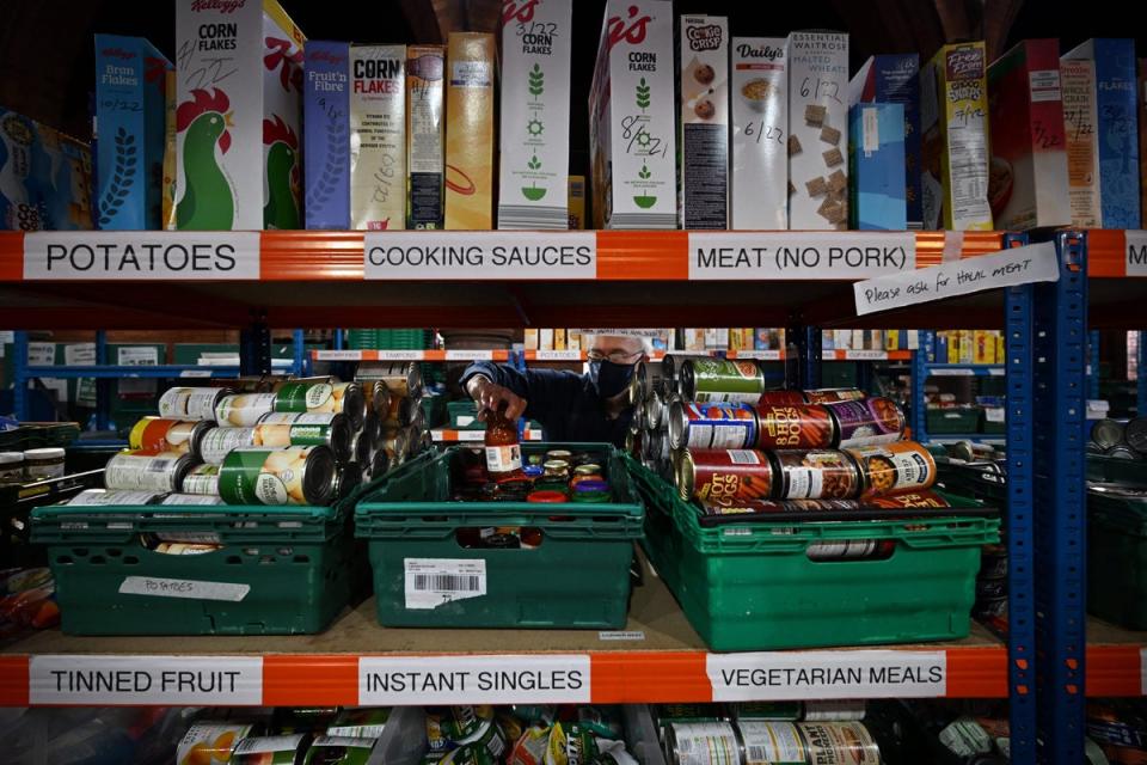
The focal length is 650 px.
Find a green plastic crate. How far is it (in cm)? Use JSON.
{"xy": [803, 589], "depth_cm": 73.5}
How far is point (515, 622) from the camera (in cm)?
78.2
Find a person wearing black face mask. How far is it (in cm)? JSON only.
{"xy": [566, 392], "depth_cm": 187.3}
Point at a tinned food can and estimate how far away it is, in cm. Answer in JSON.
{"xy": [278, 476], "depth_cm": 75.6}
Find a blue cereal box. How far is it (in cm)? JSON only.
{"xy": [130, 133], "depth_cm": 81.3}
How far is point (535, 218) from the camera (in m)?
0.802
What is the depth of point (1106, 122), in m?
0.847
